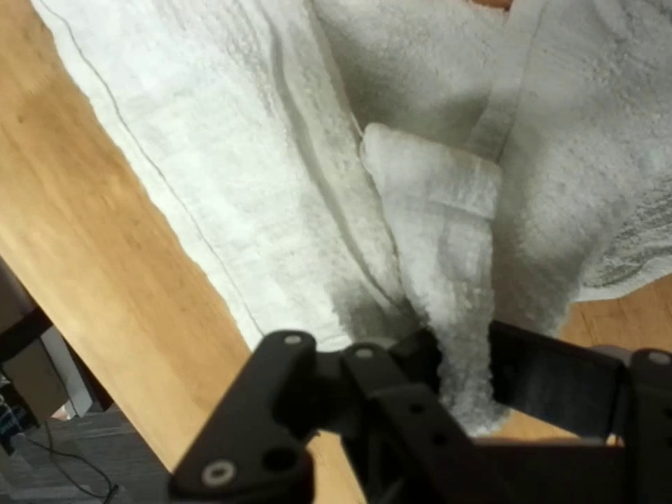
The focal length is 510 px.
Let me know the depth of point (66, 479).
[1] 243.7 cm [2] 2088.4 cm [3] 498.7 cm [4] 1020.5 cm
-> 1
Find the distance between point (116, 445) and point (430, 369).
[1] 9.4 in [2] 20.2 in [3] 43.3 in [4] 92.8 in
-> 4
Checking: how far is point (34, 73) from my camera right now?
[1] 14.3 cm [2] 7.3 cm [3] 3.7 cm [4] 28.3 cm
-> 4
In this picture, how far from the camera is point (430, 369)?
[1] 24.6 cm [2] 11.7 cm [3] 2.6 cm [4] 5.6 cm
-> 2
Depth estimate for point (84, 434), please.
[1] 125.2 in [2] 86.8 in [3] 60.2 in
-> 2
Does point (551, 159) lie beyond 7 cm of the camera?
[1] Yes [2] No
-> 1
